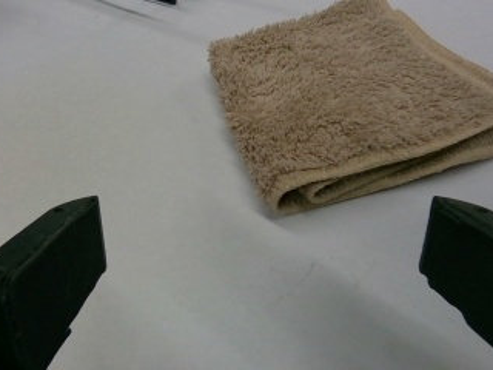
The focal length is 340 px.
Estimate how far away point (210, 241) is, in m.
0.16
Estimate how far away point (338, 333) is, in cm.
12.6
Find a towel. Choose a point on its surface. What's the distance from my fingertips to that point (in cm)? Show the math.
Where the fingertips would meet: pixel (256, 204), depth ≈ 11.2 cm
Towel: pixel (358, 99), depth ≈ 17.1 cm
Ahead = object depth - fingertip depth = 17.1 - 11.2 = 5.9 cm
Right of the fingertips ≈ 5.7 cm
Down from the fingertips ≈ -5.0 cm
Straight-line distance = √(ahead² + right² + down²) = √(5.9² + 5.7² + (-5.0)²) = 9.6 cm
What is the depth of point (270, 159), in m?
0.15
